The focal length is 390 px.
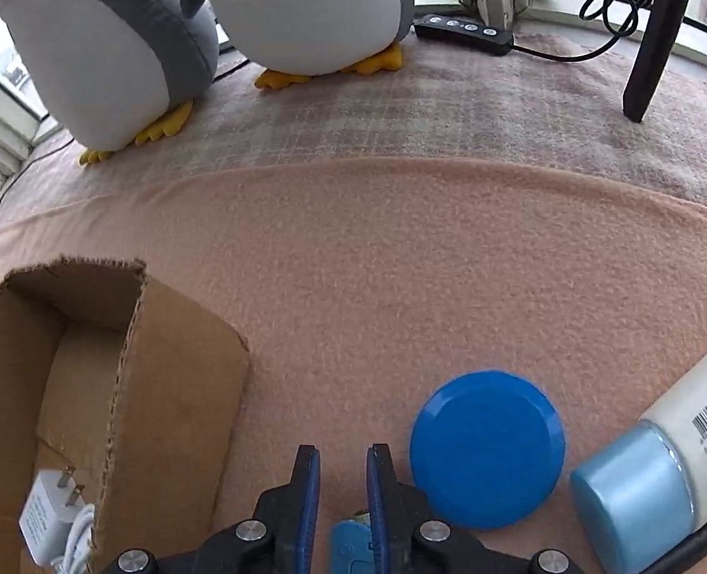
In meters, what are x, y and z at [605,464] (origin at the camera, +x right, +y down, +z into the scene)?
(0.070, 0.045, 0.081)

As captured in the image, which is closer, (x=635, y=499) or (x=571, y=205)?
(x=635, y=499)

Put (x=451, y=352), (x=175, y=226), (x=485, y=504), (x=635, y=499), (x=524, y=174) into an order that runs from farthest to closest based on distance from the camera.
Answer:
(x=175, y=226) → (x=524, y=174) → (x=451, y=352) → (x=485, y=504) → (x=635, y=499)

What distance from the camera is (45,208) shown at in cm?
31.1

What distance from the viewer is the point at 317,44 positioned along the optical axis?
20.1 centimetres

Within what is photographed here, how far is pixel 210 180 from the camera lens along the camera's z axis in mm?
214

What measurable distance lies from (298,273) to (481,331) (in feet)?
0.259

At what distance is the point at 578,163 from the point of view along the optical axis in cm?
15.4

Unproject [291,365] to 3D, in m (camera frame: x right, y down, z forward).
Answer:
(-0.024, 0.030, 0.146)

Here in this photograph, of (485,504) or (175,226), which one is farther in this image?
(175,226)

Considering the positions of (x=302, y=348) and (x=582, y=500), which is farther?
(x=302, y=348)

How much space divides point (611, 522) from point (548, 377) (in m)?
0.056

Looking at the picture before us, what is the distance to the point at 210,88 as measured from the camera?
0.283 m

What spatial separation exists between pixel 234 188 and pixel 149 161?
0.114m

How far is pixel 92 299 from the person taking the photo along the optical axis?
5.64 inches

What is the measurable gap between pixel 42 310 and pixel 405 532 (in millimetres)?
234

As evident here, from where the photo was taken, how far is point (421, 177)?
0.555ft

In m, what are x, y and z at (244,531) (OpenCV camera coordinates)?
(-0.023, 0.050, 0.066)

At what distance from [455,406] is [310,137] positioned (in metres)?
0.164

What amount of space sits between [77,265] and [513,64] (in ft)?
0.822

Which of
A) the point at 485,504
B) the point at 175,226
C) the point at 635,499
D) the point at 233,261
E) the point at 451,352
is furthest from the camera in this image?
the point at 175,226

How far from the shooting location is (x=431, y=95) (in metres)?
0.198

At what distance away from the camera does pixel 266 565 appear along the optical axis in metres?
0.060
